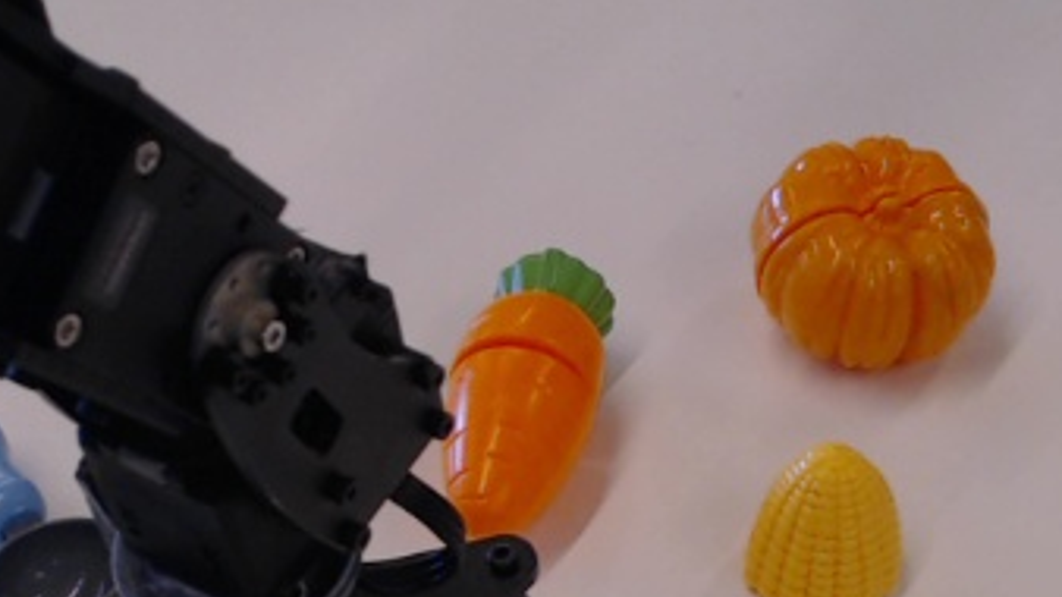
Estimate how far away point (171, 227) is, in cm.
22.8
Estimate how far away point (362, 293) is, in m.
0.288
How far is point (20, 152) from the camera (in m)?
0.208
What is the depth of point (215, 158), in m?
0.232
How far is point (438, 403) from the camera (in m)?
0.300
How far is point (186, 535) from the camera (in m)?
0.285
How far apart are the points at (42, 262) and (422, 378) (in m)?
0.082
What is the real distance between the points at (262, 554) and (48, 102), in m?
0.090
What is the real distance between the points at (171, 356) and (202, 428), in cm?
3.8
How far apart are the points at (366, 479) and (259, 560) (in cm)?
2.0
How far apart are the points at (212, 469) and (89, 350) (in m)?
0.050
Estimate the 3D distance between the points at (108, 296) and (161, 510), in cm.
6.4
